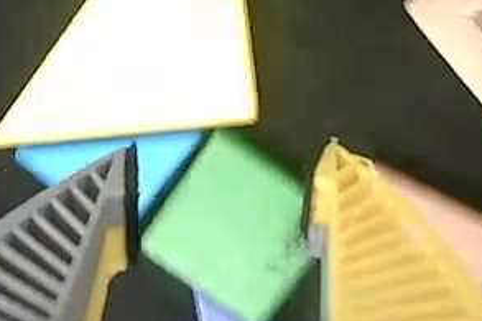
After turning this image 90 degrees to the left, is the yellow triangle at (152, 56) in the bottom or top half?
bottom
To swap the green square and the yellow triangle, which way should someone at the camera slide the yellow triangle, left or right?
right
